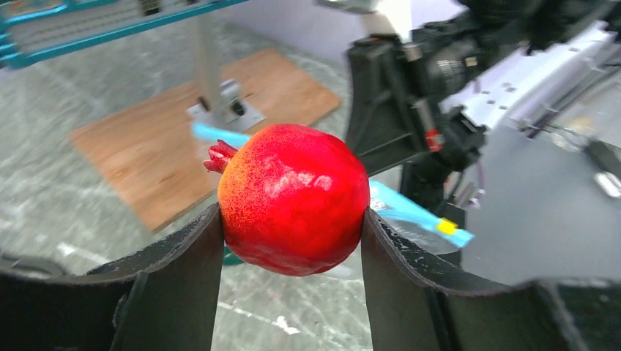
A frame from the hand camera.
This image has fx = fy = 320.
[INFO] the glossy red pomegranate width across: 64 mm
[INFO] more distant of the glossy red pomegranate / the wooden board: The wooden board
